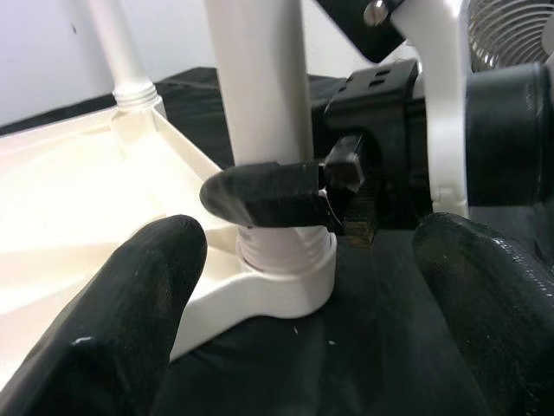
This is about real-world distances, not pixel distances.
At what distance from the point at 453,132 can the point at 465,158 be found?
1.1cm

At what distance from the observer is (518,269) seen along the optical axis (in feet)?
0.21

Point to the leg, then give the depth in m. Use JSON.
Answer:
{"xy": [255, 86], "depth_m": 0.124}

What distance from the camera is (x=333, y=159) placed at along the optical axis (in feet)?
0.34

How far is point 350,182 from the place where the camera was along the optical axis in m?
0.10

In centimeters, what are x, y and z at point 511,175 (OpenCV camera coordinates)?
(6.6, -0.9, 9.9)

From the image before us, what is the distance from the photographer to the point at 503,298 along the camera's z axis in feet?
0.21

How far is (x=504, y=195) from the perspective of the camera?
0.342 ft

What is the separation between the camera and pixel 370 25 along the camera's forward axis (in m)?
0.10

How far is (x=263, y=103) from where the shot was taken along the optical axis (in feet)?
0.41

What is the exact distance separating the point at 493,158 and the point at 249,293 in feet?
0.42

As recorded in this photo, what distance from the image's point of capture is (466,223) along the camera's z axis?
3.22 inches

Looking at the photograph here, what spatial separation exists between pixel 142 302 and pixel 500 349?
6.7cm

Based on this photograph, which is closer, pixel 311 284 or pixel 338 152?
pixel 338 152

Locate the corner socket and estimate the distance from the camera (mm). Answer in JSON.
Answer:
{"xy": [299, 296], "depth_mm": 181}

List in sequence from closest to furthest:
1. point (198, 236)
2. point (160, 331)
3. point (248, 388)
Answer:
point (160, 331)
point (198, 236)
point (248, 388)

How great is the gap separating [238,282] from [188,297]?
86mm

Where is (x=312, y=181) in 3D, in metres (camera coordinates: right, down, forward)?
(0.010, -0.008, 0.106)

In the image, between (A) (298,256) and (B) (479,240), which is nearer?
(B) (479,240)
